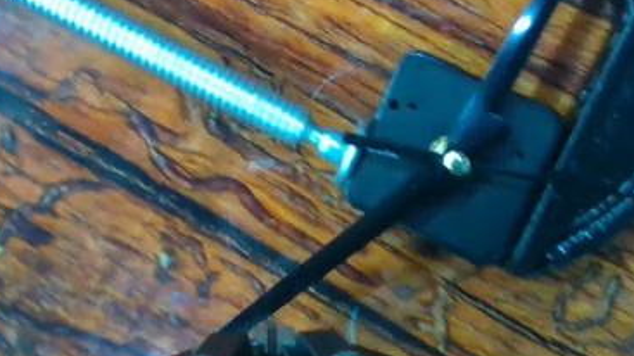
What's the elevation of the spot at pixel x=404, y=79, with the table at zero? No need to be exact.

2cm

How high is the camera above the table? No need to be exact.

27cm

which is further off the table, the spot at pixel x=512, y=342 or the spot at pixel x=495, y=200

the spot at pixel x=495, y=200

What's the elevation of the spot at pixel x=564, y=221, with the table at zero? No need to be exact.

2cm

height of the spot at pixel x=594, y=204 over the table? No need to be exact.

2cm

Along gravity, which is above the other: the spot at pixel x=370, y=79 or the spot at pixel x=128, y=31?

the spot at pixel x=128, y=31

